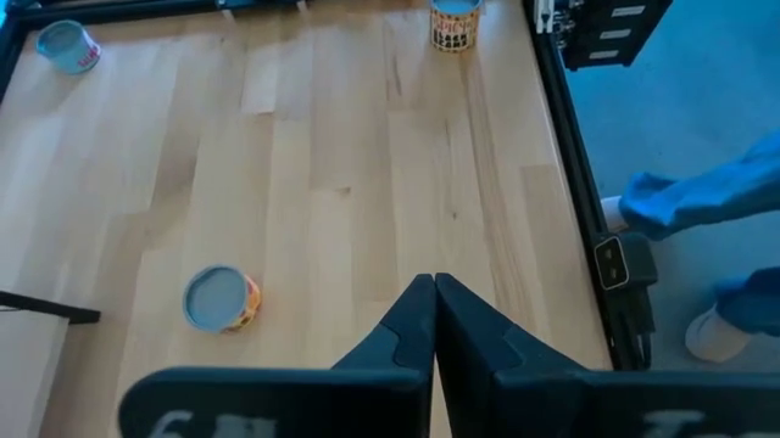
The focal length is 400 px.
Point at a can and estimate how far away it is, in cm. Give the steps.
Position in the image: (223, 297)
Edge pixels: (184, 299), (261, 299)
Size in pixels = 261 − 184 = 77 px
Real size ≈ 7.1 cm
Depth = focal length × real size ÷ size in pixels = 400 × 7.1 ÷ 77 = 36.9 cm
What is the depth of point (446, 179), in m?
0.44
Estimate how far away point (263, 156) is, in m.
0.47
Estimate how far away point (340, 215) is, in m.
0.43
